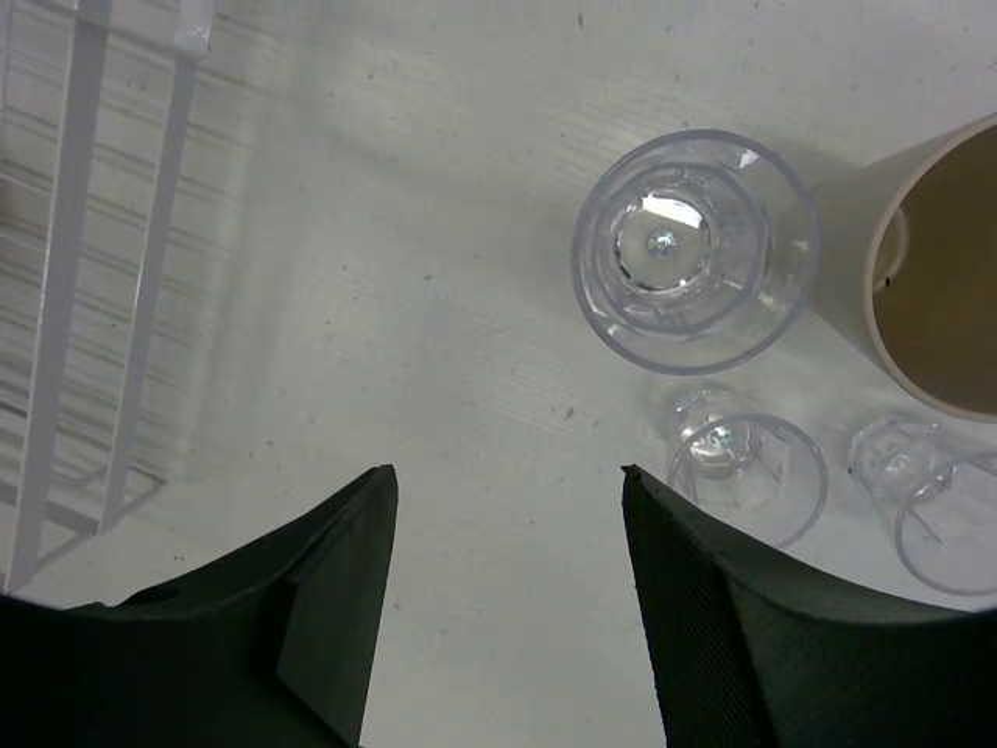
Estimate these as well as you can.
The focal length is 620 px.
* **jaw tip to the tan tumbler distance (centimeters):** 22
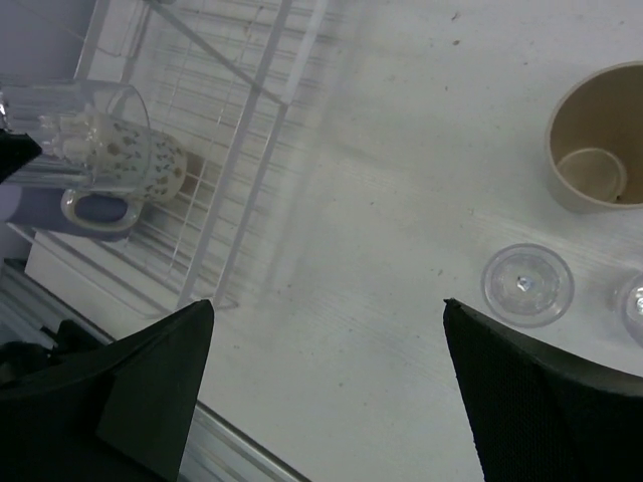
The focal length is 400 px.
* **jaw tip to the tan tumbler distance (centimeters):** 28
